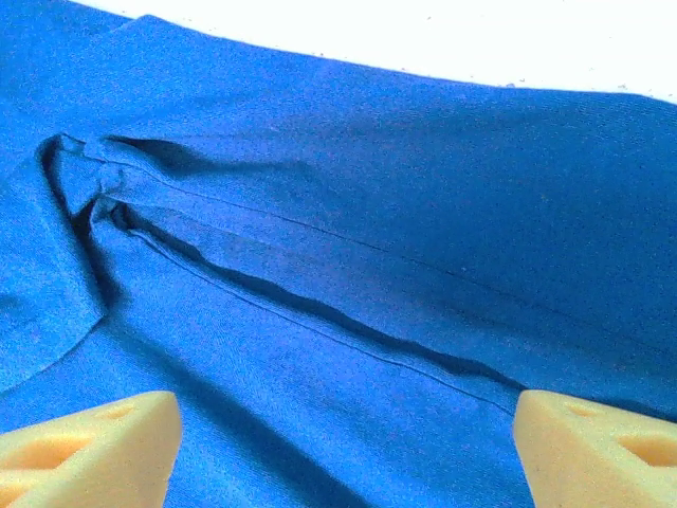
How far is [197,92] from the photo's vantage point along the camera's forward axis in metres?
0.185

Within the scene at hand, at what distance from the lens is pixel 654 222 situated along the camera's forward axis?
0.142 m

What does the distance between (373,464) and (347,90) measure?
0.491 feet

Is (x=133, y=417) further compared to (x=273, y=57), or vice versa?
(x=273, y=57)

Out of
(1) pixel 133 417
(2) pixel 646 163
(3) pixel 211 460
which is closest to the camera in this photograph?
(1) pixel 133 417

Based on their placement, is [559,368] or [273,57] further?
[273,57]

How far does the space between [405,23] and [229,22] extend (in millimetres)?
80

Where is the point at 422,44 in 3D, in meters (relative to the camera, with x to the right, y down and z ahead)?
(0.033, -0.086, 0.166)

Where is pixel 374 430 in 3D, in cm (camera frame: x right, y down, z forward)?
(1.4, 6.7, 16.0)

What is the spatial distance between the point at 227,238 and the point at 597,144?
14.9 centimetres

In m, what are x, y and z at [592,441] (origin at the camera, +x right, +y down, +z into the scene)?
(0.041, 0.030, 0.066)

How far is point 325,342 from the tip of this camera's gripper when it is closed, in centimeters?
7.4

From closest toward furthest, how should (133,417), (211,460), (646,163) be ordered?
(133,417) < (646,163) < (211,460)

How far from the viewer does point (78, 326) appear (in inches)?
7.20

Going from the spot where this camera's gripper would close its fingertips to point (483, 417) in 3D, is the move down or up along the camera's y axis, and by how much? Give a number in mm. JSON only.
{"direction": "down", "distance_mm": 24}

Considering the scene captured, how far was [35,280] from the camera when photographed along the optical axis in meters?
0.187

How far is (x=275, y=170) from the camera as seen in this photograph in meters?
0.176

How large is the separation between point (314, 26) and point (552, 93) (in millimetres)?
101

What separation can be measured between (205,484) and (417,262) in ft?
0.414

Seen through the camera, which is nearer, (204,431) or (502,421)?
(502,421)

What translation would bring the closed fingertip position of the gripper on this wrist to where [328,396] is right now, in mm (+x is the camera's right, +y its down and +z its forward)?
(-6, 20, 72)

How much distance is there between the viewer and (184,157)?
184 mm

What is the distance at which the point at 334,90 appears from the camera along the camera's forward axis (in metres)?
0.172

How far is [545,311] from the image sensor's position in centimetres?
14.8

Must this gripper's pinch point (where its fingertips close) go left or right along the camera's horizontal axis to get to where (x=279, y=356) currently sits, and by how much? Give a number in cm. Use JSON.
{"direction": "left", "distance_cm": 2.6}

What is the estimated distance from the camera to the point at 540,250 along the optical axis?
149 mm

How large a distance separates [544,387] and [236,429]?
0.120 metres
